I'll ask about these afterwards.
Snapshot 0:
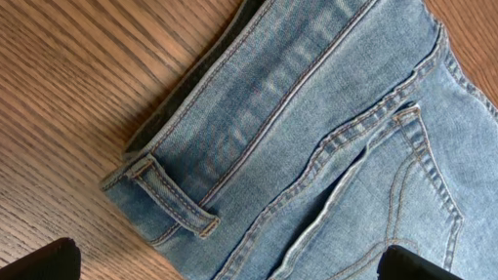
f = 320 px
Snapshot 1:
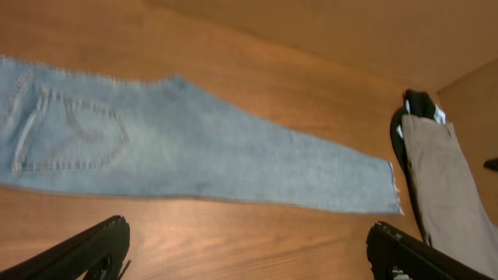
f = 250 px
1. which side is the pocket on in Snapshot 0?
right
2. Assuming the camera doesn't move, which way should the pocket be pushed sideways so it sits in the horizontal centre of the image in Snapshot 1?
right
